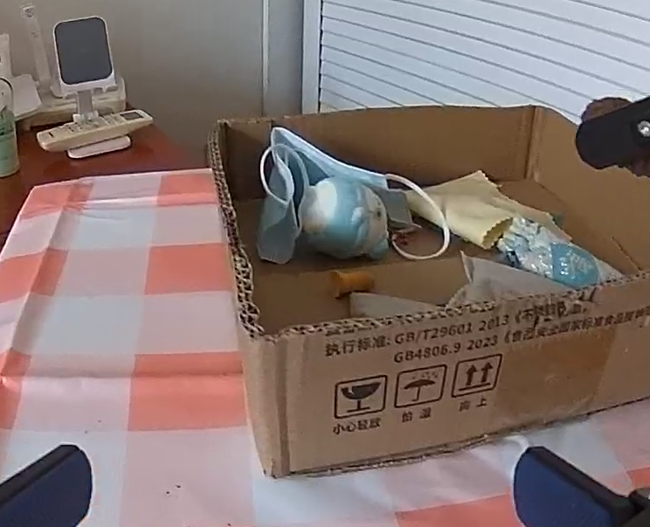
pixel of the checkered cloth:
[101, 323]
sensor-to-point [138, 158] distance (centimeters):
70.7
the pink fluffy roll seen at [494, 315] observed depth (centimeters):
not found
point [535, 480] depth value (centimeters):
12.7
